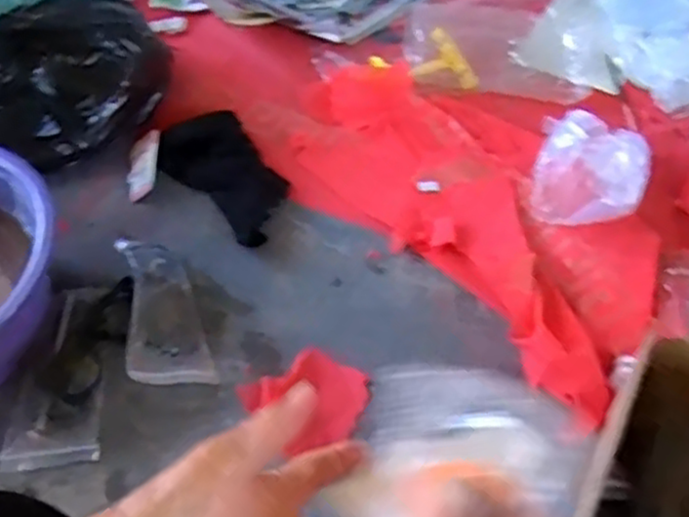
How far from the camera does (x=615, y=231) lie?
75.4cm

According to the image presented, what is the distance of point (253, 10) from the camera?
99.8 cm

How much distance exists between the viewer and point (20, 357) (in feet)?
2.281

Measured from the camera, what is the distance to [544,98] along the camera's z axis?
89.4 cm

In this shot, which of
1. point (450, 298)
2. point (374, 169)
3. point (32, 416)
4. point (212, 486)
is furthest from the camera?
point (374, 169)

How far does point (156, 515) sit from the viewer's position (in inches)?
11.14

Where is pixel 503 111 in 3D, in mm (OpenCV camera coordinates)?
(190, -176, 880)

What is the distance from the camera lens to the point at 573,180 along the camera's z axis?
0.769 m

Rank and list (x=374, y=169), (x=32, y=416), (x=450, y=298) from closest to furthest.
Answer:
(x=32, y=416) < (x=450, y=298) < (x=374, y=169)

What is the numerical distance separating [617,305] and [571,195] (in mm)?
133

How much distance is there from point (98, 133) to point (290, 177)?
22.8 cm

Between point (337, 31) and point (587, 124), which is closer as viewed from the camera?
point (587, 124)

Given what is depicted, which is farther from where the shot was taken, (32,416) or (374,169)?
(374,169)

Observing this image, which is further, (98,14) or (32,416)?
(98,14)

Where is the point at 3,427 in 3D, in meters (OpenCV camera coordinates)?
(-0.304, 0.151, 0.656)

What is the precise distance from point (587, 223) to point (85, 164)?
564 mm

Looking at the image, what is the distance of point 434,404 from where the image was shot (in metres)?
0.282

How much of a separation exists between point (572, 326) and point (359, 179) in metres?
0.297

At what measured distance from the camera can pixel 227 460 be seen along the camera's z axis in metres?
0.300

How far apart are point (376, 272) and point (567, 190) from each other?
0.218 m

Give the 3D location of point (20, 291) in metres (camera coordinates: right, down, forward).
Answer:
(-0.280, 0.028, 0.639)

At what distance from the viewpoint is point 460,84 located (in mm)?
913

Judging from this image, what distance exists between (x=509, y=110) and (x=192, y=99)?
39.1 cm
